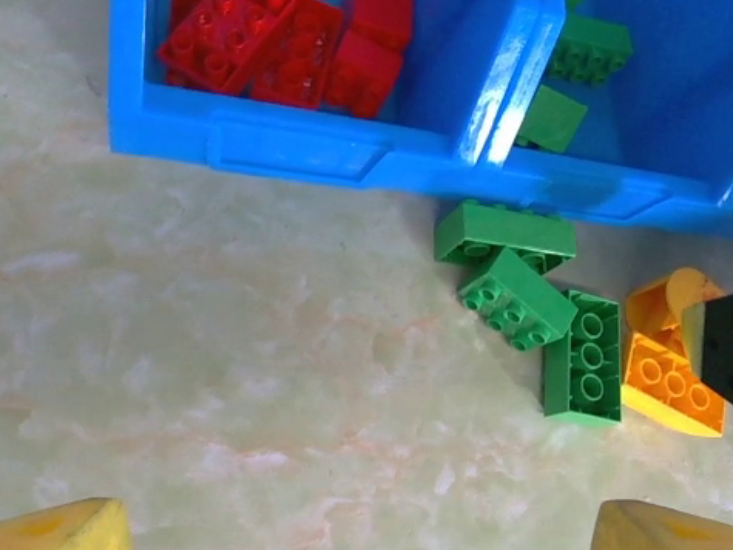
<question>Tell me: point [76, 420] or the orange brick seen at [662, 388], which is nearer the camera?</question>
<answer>Point [76, 420].</answer>
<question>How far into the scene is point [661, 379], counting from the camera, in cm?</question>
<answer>31.1 cm.</answer>
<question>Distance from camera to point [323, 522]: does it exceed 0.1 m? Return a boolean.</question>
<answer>True</answer>
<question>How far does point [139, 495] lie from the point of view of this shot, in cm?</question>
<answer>23.1 cm.</answer>
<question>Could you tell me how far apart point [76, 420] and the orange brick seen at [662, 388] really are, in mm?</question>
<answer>278 mm.</answer>
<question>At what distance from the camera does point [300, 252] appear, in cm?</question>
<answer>29.0 cm.</answer>
